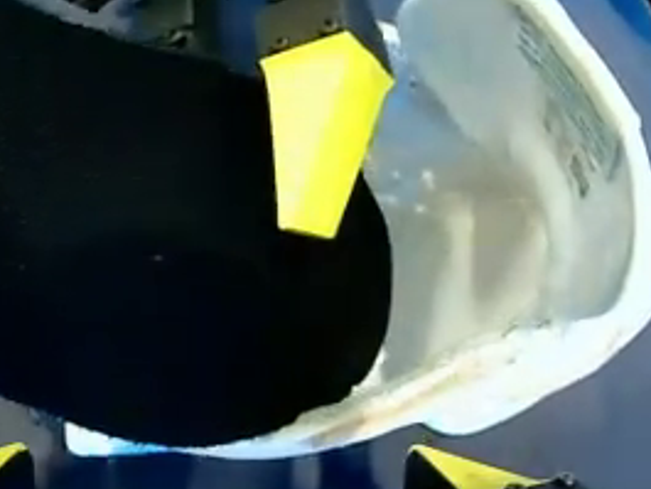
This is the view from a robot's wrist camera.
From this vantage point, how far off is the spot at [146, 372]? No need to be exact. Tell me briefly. The camera sees the spot at [146, 372] at a depth of 3 in.
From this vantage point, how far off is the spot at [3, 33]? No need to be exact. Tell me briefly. The camera sees the spot at [3, 33] at a depth of 2 in.
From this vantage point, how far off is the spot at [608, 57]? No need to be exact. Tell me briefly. The camera sees the spot at [608, 57] at a depth of 13 in.
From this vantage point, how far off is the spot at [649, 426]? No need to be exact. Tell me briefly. The camera sees the spot at [649, 426] at a depth of 9 in.
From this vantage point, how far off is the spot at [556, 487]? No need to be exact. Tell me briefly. The camera sees the spot at [556, 487] at a depth of 3 in.
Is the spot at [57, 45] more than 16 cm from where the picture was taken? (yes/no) No.
